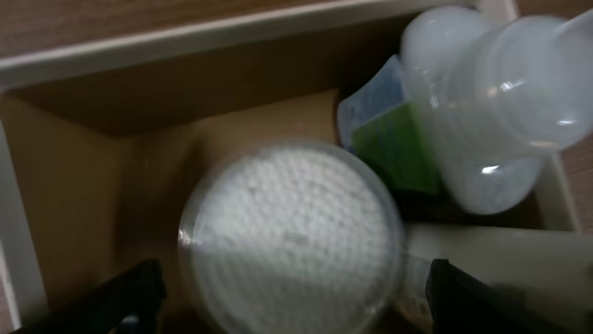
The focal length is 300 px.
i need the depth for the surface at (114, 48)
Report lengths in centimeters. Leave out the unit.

9.7

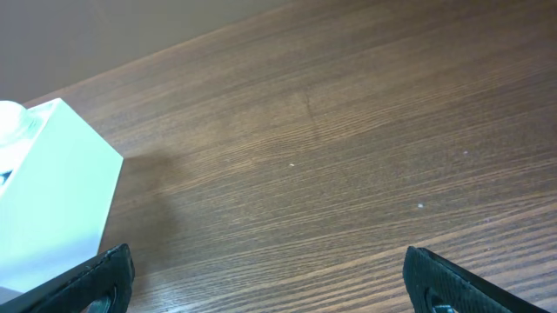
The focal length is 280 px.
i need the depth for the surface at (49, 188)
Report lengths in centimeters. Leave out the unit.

24.0

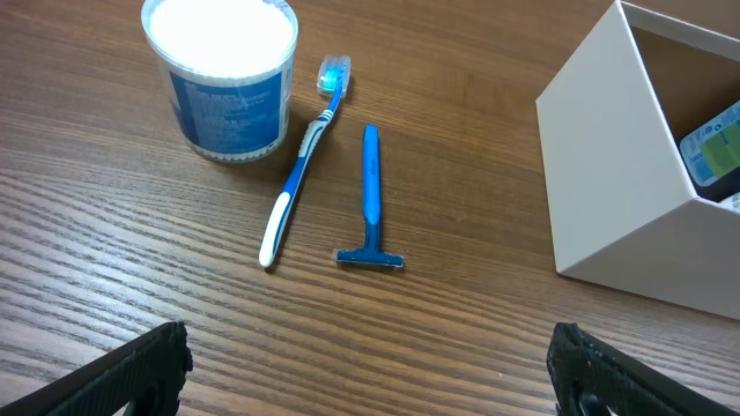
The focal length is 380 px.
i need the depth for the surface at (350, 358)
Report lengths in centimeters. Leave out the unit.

20.6

